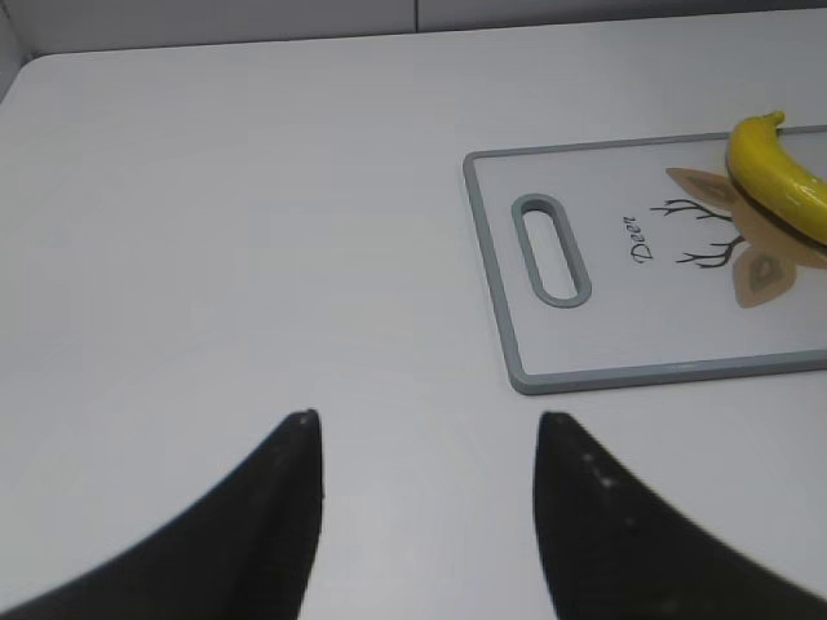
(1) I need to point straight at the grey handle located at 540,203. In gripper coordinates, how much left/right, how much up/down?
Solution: Right: 9.0 cm, down: 3.4 cm.
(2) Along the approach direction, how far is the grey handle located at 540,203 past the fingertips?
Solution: 37.8 cm.
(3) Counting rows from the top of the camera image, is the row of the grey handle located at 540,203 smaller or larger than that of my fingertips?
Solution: Smaller.
